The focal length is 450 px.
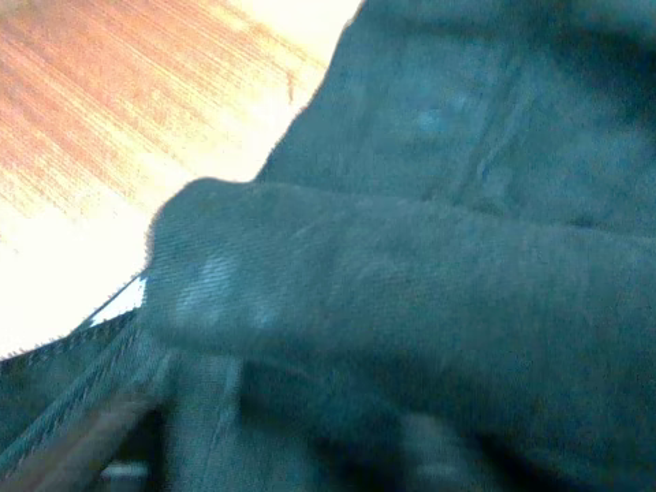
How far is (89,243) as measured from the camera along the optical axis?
0.170 meters

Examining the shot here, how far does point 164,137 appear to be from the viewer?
0.668 feet

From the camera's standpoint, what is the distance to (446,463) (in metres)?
0.073

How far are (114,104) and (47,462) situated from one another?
0.637 ft

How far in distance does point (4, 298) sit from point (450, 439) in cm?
16.0

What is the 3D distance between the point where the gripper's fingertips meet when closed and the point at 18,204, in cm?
15.1

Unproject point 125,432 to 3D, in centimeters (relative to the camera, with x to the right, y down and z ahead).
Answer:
(-3.4, 3.1, 7.1)

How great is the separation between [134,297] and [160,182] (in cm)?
5.7

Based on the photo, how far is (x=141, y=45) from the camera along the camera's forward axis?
23.5 centimetres

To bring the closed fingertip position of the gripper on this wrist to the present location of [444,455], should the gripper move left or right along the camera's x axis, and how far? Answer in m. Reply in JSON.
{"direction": "right", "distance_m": 0.029}

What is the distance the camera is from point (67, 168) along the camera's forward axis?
186mm

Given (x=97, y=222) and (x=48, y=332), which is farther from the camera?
(x=97, y=222)

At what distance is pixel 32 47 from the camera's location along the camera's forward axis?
0.719ft

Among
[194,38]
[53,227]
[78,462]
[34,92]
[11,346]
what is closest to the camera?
[78,462]

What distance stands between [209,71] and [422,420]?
208 mm

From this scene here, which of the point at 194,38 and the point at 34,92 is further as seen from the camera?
the point at 194,38

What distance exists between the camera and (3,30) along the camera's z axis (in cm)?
22.1

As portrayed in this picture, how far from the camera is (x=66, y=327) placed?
0.492 feet

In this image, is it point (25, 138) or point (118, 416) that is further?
point (25, 138)

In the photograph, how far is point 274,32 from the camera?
0.252 metres

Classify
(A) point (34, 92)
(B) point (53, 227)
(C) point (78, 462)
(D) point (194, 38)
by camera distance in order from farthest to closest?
(D) point (194, 38), (A) point (34, 92), (B) point (53, 227), (C) point (78, 462)

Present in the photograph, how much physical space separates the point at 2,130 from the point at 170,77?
84 millimetres

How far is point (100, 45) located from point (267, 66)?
0.299 feet

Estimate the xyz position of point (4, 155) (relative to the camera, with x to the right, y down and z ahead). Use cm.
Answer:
(-14.3, -4.0, 18.3)

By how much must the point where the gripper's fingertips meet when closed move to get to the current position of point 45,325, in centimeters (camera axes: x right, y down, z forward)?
(-9.1, -0.5, 5.5)

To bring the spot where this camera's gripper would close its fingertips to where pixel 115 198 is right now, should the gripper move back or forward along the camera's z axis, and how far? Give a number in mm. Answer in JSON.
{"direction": "forward", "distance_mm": 88}

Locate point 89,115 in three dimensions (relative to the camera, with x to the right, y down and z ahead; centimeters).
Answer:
(-11.5, -6.3, 20.3)
